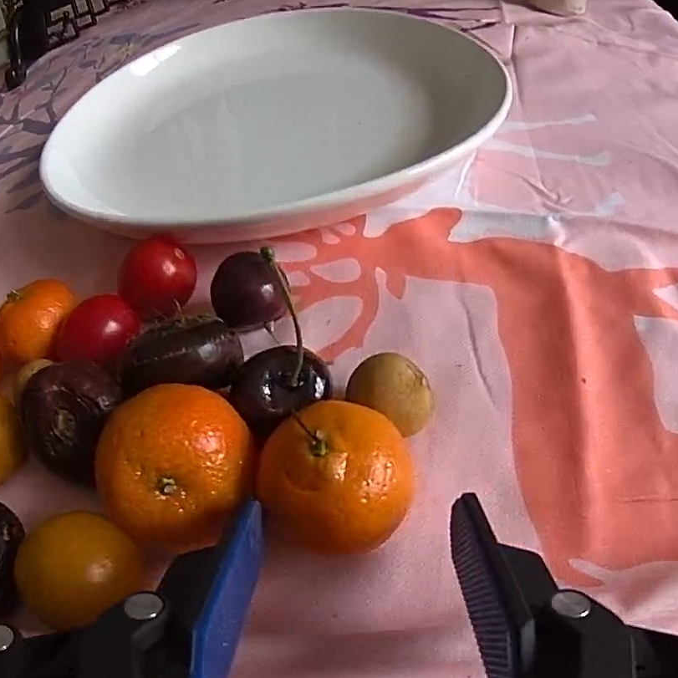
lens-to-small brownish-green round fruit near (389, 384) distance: 144 mm
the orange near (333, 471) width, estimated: 38 mm
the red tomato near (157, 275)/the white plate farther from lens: The white plate
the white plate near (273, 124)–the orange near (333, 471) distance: 219 mm
